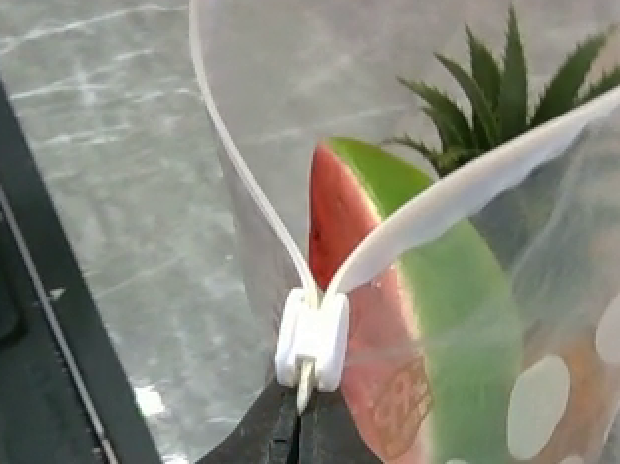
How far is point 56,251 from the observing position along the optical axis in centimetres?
48.4

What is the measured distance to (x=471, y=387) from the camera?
0.184 m

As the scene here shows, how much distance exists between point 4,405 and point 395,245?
35.1 centimetres

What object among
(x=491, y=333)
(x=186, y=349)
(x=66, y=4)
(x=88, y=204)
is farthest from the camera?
(x=66, y=4)

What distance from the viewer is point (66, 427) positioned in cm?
41.7

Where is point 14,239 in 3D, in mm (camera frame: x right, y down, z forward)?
(-184, 6, 495)

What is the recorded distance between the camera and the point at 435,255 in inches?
6.10

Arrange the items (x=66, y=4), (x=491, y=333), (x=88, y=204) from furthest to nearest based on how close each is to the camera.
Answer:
1. (x=66, y=4)
2. (x=88, y=204)
3. (x=491, y=333)

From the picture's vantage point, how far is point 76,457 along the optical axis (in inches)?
16.04

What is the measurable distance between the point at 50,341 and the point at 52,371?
0.019m

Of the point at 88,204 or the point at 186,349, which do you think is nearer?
the point at 186,349

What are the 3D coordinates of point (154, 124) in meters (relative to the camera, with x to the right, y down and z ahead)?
(-0.101, -0.070, 0.523)

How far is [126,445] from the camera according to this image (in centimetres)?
40.9

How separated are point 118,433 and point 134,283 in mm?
90

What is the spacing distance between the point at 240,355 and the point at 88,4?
0.318m

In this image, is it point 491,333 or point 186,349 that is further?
point 186,349

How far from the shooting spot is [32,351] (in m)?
0.445

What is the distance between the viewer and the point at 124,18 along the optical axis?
58.2cm

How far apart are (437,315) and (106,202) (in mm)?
368

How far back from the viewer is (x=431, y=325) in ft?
0.540

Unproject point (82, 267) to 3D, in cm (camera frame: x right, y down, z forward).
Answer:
(-13.6, 2.2, 47.3)

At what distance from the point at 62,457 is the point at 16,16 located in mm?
353
